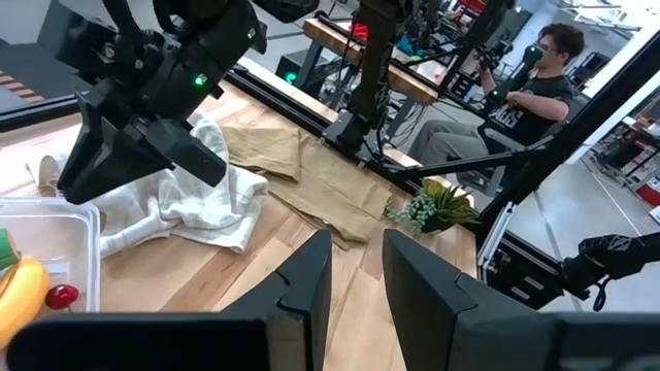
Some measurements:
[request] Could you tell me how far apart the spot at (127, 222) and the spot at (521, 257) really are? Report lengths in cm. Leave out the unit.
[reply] 80.1
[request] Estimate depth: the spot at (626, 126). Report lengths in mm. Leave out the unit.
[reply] 5218
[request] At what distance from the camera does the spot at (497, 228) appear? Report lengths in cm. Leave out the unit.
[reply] 72.8
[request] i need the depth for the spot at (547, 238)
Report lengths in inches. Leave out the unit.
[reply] 125.7
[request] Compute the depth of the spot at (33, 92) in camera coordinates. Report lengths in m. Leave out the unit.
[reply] 1.876
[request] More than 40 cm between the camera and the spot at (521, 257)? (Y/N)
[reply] Y
